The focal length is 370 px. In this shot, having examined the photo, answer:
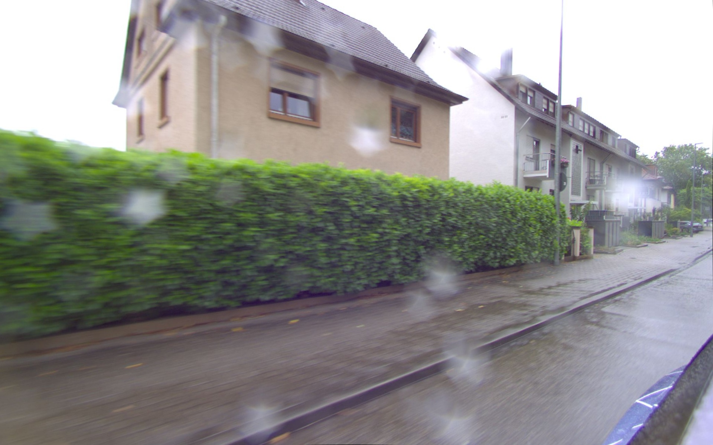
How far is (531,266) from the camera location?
10.6 meters

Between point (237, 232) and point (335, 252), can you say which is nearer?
point (237, 232)

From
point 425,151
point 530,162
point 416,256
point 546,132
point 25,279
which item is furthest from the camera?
point 546,132

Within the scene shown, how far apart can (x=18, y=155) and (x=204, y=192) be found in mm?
1772

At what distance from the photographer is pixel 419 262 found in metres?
7.13

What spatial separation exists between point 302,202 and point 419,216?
2.66m

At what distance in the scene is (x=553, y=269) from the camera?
34.4 feet

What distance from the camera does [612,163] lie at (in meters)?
32.4

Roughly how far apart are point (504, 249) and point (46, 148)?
8836 millimetres

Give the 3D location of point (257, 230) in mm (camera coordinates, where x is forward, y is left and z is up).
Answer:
(4953, 1272, -157)

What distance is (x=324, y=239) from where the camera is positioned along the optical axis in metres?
5.69

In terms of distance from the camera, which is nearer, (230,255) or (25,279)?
(25,279)

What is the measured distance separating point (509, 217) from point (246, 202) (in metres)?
6.80

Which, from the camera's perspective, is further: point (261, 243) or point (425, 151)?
point (425, 151)

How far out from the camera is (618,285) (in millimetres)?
8182

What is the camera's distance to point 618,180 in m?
33.5

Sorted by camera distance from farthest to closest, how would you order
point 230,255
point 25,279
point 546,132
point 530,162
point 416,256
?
1. point 546,132
2. point 530,162
3. point 416,256
4. point 230,255
5. point 25,279

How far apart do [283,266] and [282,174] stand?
4.28 feet

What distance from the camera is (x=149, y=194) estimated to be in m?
4.19

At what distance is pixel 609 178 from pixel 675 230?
10738 mm

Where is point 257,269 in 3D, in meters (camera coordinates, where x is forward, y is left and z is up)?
(5.05, 1.29, -0.68)

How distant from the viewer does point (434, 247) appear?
292 inches

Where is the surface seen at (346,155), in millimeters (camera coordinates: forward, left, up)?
(11989, 165, 1956)
